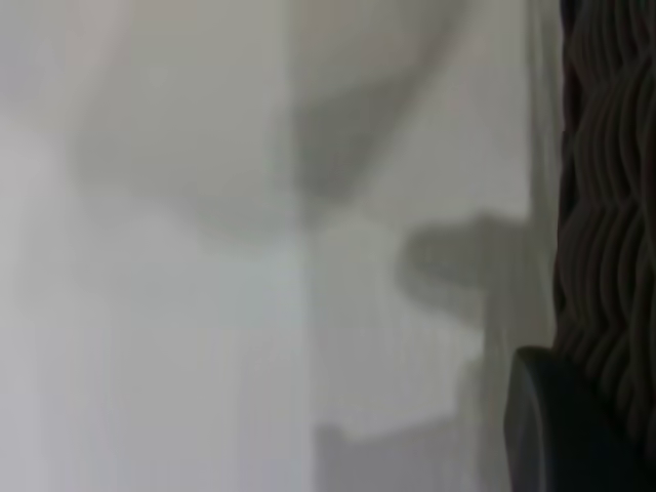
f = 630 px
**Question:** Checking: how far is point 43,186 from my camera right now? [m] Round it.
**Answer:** 0.24 meters.

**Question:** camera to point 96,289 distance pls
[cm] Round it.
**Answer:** 23 centimeters.

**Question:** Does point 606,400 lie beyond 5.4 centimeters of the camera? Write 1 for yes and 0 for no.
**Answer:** 1

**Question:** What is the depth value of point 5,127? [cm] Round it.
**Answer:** 24 centimeters.

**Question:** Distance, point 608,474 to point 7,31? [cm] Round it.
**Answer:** 25 centimeters.

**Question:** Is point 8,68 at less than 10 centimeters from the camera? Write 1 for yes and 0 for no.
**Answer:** 0

